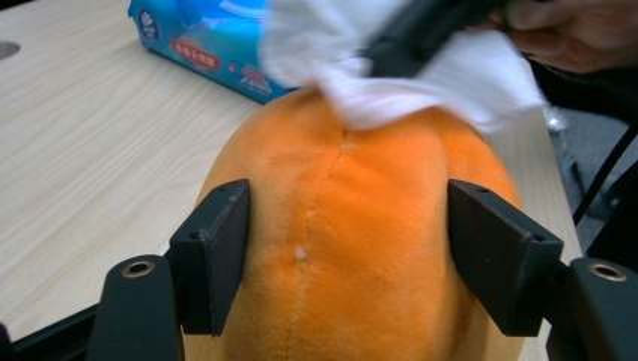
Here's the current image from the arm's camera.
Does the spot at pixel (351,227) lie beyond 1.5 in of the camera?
Yes
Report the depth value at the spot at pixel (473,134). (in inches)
Maybe 4.1 in.
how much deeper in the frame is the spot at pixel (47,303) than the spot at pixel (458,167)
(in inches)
It's 2.2 in deeper.
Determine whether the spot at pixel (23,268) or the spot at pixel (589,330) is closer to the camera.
The spot at pixel (589,330) is in front.
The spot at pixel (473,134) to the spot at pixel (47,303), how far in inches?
Looks like 7.8 in.
